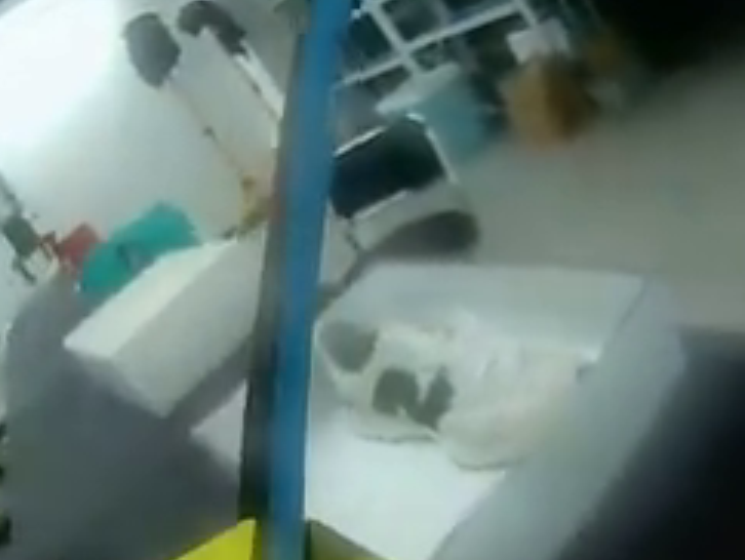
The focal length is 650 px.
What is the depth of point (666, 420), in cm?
42.5
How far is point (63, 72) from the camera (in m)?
4.201
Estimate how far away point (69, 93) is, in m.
4.214
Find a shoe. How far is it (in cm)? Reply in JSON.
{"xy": [478, 389], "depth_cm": 50.0}
